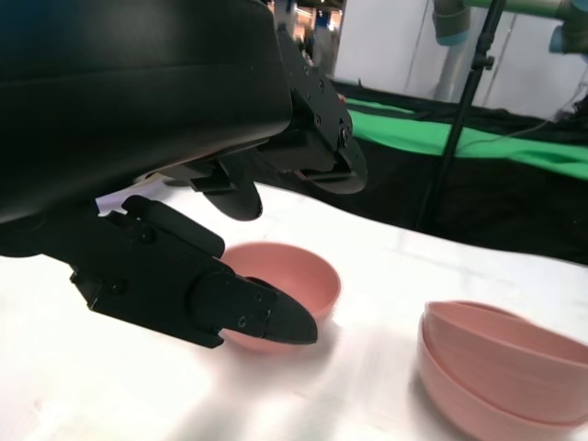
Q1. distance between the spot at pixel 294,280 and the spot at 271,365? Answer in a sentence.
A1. The distance separating the spot at pixel 294,280 and the spot at 271,365 is roughly 88 millimetres.

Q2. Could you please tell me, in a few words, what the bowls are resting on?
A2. A white tabletop.

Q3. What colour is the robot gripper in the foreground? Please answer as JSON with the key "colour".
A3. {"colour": "black"}

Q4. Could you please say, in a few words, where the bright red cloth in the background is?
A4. The bright cloth is green, behind the table.

